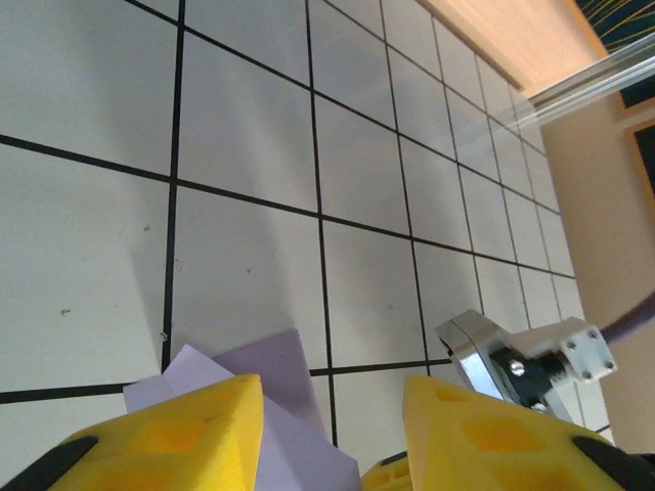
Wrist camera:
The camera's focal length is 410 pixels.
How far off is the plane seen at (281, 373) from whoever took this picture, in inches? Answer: approx. 8.7 inches
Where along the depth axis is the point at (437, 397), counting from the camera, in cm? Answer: approx. 7.8 centimeters
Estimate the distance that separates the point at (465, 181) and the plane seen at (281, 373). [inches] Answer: approx. 12.0 inches
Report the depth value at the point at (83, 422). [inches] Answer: approx. 6.2 inches
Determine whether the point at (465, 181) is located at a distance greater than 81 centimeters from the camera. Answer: no
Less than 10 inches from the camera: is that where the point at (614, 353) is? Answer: no
